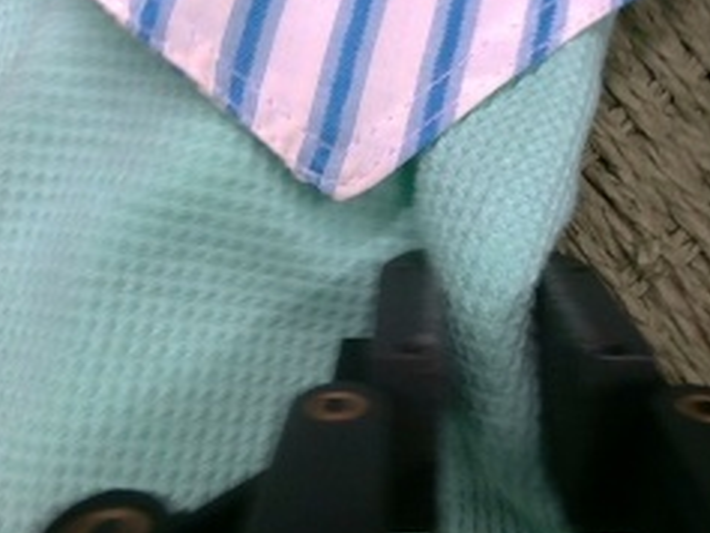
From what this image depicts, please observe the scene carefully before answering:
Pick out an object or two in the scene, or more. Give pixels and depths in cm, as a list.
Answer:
- striped cloth (375, 7): 9.7 cm
- mint cloth (133, 339): 9.7 cm

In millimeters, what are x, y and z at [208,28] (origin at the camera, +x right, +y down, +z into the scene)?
(-21, -35, 98)

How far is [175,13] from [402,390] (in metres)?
0.064

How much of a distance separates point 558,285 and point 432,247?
0.019 m

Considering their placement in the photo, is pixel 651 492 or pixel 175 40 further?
pixel 175 40

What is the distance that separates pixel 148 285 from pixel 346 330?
0.097 ft

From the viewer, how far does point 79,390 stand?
0.096 metres

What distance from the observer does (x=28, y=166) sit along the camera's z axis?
0.332 feet

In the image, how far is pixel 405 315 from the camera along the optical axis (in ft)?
0.275

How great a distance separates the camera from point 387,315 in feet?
0.277

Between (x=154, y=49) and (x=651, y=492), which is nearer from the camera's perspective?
(x=651, y=492)

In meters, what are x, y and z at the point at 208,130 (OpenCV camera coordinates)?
(-0.021, -0.020, 0.099)

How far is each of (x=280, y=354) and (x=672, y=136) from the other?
0.085 m

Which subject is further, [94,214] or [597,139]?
[597,139]

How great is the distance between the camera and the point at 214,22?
0.098 metres

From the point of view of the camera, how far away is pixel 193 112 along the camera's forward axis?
0.100 meters

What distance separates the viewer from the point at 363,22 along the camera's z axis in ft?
0.319

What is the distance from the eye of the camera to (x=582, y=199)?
4.80 inches
